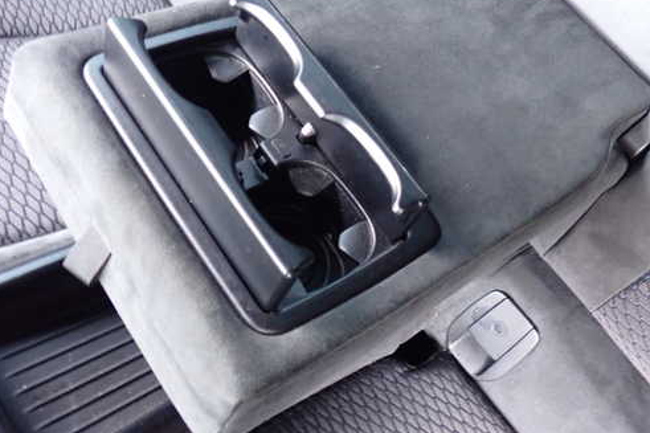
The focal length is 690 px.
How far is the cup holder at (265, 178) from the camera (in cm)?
41.1
